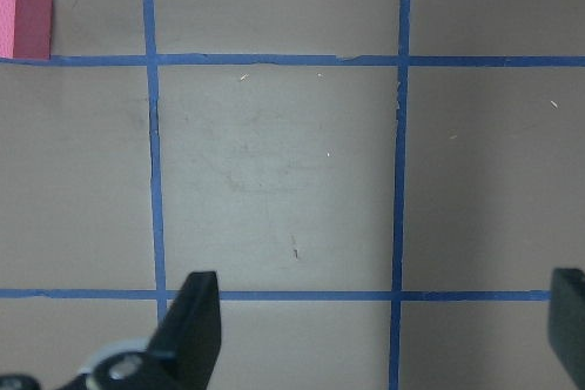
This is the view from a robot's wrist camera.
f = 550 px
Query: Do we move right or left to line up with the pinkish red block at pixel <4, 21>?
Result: left
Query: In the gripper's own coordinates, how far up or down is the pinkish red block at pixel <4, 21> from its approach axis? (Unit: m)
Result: 0.079 up
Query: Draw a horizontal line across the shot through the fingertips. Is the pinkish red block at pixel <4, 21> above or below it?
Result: above
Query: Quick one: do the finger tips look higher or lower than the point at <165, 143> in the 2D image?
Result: lower
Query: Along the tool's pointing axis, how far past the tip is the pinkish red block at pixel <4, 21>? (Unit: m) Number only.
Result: 0.315
